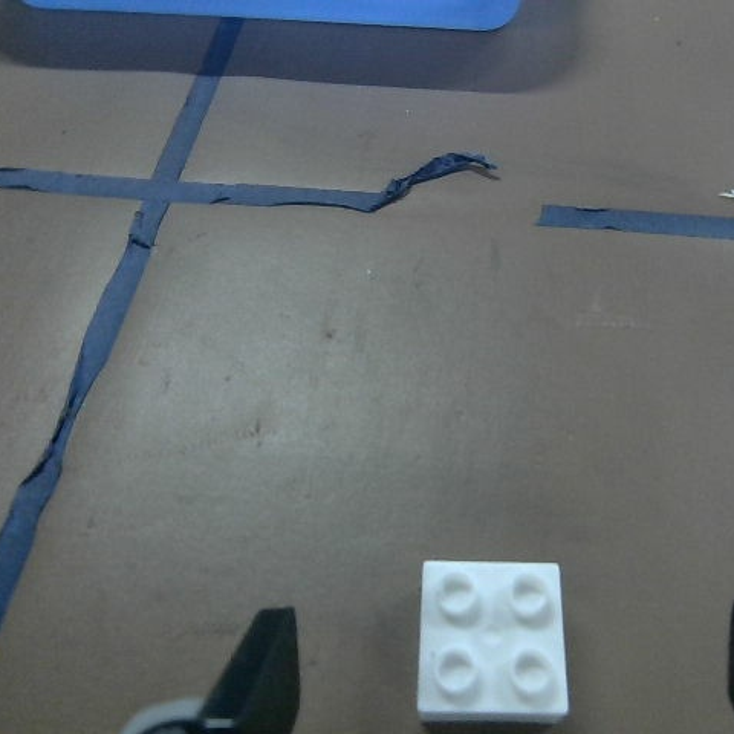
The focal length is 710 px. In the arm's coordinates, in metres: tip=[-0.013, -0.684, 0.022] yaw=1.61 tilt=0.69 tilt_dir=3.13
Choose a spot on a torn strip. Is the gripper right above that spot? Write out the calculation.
Torn strip: pixel (424, 176)
Where the gripper would land: (511, 628)
Offset right in the picture ~ -0.021 m
Offset up in the picture ~ 0.161 m
Picture right, in the arm's axes = (cos(yaw), sin(yaw)) = (cos(1.61), sin(1.61)) = (-0.039, 0.999)
Picture up, in the arm's axes = (-sin(yaw), cos(yaw)) = (-0.999, -0.039)
Move = offset right * picture right + offset up * picture up = -0.021 * (-0.039, 0.999) + 0.161 * (-0.999, -0.039) = (-0.160, -0.027) m
New position = tip + move = (-0.013, -0.684) + (-0.160, -0.027) = (-0.173, -0.711) m
Length of the move = sqrt((-0.160)**2 + (-0.027)**2) = 0.162 m
Lined up (within 0.02 m)? 0.162 >= 0.02, so no
